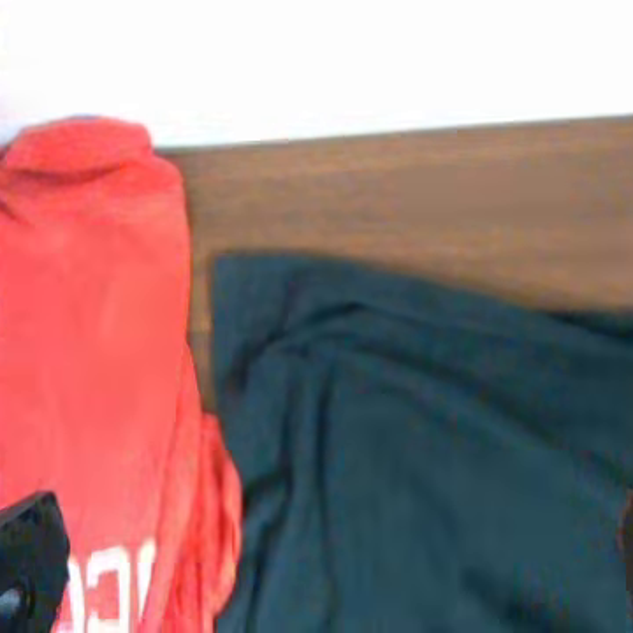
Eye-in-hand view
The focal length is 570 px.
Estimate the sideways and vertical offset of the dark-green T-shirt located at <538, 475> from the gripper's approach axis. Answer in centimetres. 12.9 cm right / 19.1 cm down
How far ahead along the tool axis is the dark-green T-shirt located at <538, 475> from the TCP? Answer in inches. 8.9 in
